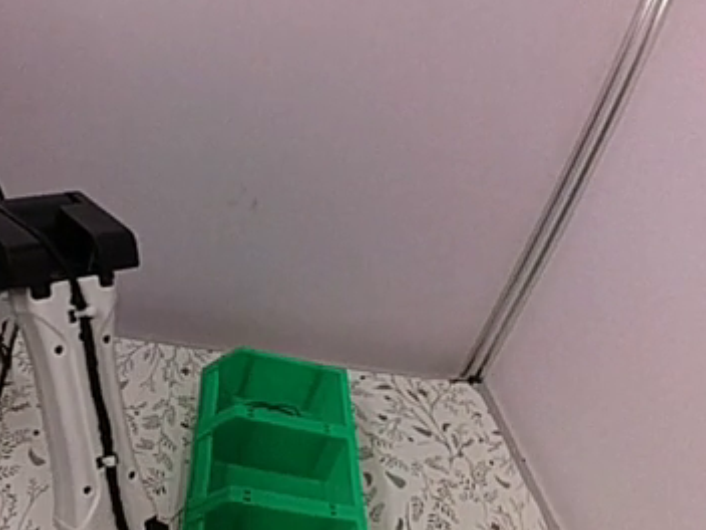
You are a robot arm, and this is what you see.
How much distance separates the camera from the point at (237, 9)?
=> Roughly 30.2 inches.
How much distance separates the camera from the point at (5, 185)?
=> Roughly 31.9 inches.
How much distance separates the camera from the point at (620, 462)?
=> Roughly 31.3 inches.
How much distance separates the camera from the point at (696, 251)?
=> Roughly 29.4 inches.
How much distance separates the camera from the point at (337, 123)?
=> Roughly 34.4 inches.
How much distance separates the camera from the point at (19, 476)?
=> Roughly 25.1 inches.
